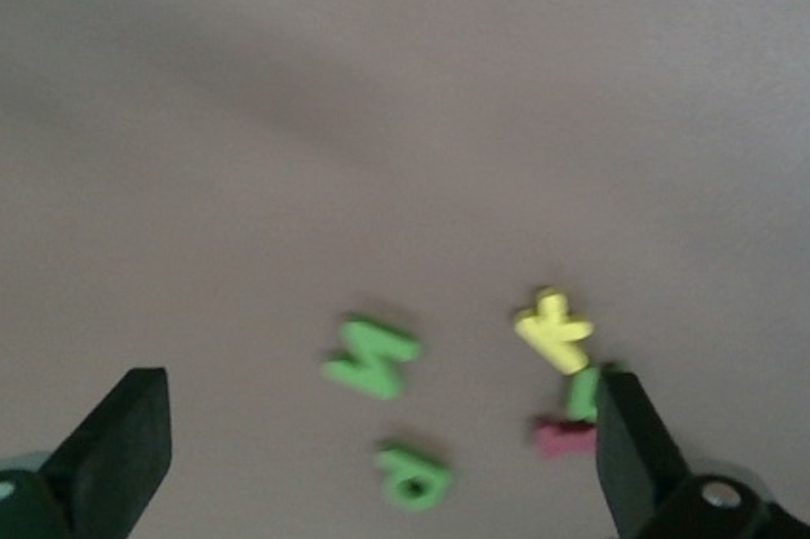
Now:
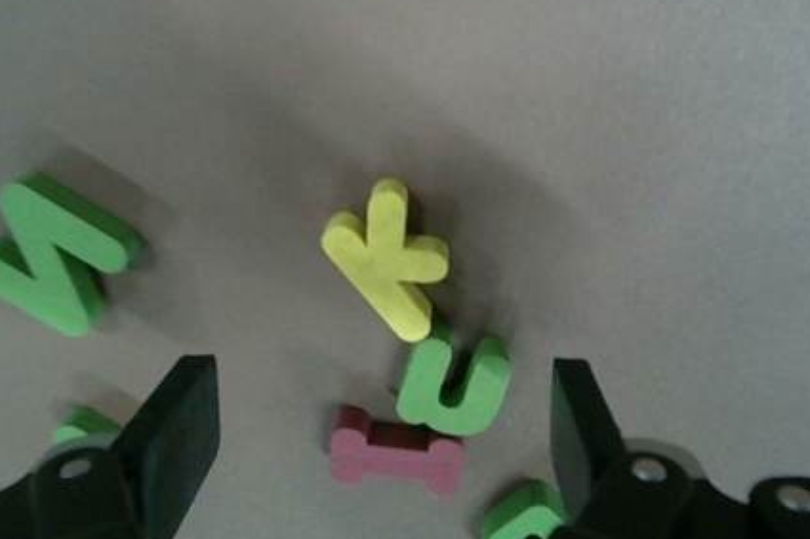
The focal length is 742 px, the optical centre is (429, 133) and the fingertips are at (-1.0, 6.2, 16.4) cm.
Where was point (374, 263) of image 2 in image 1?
[545, 334]
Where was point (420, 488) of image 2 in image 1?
[586, 458]
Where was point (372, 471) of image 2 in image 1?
[560, 450]
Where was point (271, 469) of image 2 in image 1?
[501, 459]
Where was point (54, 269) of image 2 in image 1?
[374, 364]
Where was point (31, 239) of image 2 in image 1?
[362, 350]
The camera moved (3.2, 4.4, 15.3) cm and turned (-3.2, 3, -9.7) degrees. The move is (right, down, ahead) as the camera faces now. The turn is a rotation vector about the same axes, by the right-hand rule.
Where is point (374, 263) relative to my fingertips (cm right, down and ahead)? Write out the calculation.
In image 1: (545, 334)
Lens distortion: small
With the camera's turn undone = (545, 334) rotated by (3.2, -3, 9.7) degrees = (473, 302)
Shift in x = 473 - 374 = 99 px
Pixels from centre = 473 - 429 = 44 px
Depth = (focal length * move right - pixels from centre * move ahead) / shift = (742 * 3.2 - 44 * 15.3) / 99 = (2374.4 - 673.2) / 99 = 1701.2 / 99 = 17.2 cm
Right of the camera = (x - centre x) * depth / focal length = (374 - 429) * 17.2 / 742 = -1.3 cm
Down from the camera = (y - centre y) * depth / focal length = (263 - 133) * 17.2 / 742 = 3.0 cm
From the fingertips = (right, down, depth) - fingertips = (-1.3, 3.0, 17.2) - (-1.0, 6.2, 16.4) = (-0.3, -3.2, 0.8) cm
Between the fingers? no
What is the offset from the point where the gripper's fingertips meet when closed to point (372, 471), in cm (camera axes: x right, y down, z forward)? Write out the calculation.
In image 1: (560, 450)
Lens distortion: small
With the camera's turn undone = (560, 450) rotated by (3.2, -3, 9.7) degrees = (468, 414)
Shift in x = 468 - 372 = 96 px
Pixels from centre = 468 - 429 = 39 px
Depth = (focal length * move right - pixels from centre * move ahead) / shift = (742 * 3.2 - 39 * 15.3) / 96 = (2374.4 - 596.7) / 96 = 1777.7 / 96 = 18.5 cm
Right of the camera = (x - centre x) * depth / focal length = (372 - 429) * 18.5 / 742 = -1.4 cm
Down from the camera = (y - centre y) * depth / focal length = (471 - 133) * 18.5 / 742 = 8.4 cm
From the fingertips = (right, down, depth) - fingertips = (-1.4, 8.4, 18.5) - (-1.0, 6.2, 16.4) = (-0.4, 2.2, 2.1) cm
Between the fingers? no
